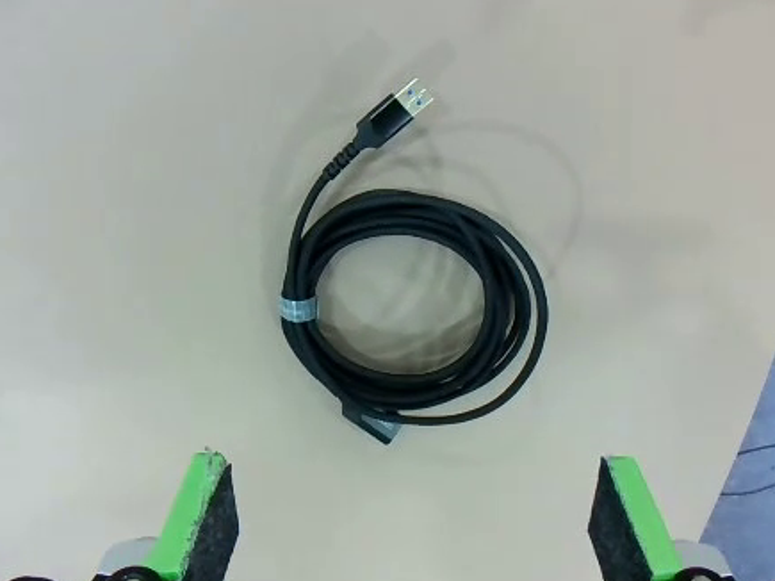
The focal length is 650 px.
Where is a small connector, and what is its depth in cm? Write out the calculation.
Pixel: (396, 111)
Edge pixels: (354, 146), (424, 87)
Apparent span = √((424 − 354)² + (146 − 87)²) = 92 px
Actual span ≈ 3.9 cm
Depth = focal length × actual span / apparent span = 650 × 3.9 / 92 = 27.6 cm
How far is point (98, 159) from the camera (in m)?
0.284
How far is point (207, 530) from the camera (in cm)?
11.4
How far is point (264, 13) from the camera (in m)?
0.266
